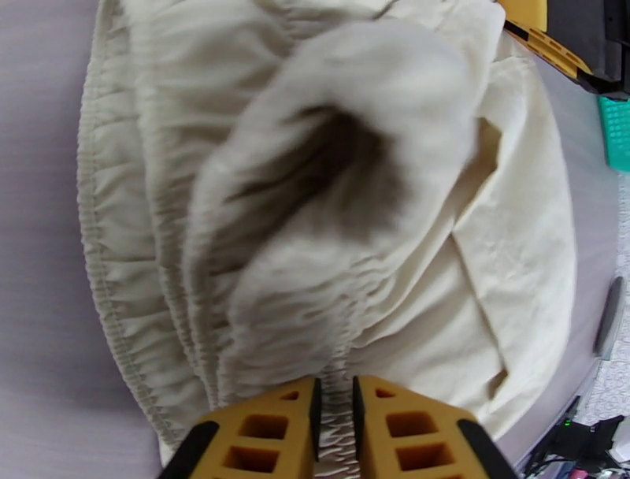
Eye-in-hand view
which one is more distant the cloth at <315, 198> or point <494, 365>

point <494, 365>

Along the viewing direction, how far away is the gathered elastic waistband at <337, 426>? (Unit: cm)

9.0 cm

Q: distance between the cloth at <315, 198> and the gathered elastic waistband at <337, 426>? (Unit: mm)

70 mm

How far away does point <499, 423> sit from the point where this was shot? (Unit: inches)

6.6 in

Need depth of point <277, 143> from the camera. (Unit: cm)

8.5 cm

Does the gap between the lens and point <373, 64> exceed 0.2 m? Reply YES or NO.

NO

